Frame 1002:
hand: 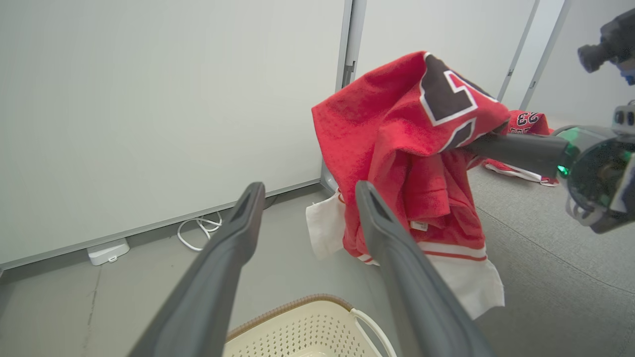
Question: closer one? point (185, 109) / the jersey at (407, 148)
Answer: the jersey at (407, 148)

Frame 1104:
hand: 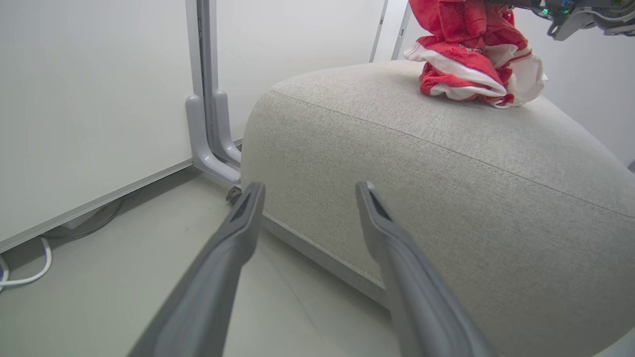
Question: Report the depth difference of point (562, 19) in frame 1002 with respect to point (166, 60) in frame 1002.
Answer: 50 cm

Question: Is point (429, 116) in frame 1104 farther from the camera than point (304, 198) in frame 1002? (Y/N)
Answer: N

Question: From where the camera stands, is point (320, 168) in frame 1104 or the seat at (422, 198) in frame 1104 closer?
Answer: the seat at (422, 198) in frame 1104

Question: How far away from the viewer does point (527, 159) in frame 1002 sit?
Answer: 15 cm

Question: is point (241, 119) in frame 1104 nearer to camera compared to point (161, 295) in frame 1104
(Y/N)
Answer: N

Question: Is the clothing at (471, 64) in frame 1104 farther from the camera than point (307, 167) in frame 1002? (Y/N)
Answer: N

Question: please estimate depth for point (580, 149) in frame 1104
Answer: 26 cm

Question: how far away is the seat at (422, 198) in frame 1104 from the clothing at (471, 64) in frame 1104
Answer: 18 cm

